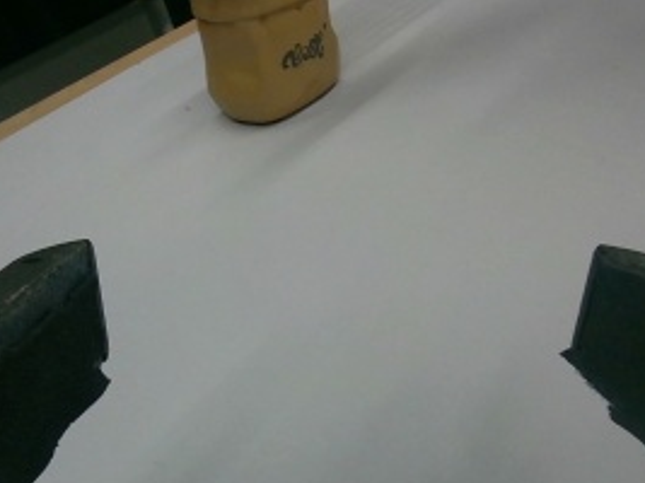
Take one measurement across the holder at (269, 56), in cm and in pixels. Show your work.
Actual span ≈ 8.0 cm
Edge pixels: (206, 61), (339, 61)
Span in the image = 339 - 206 = 133 px
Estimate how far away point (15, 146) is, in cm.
37.8
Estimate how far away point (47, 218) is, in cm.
29.3
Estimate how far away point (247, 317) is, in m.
0.205
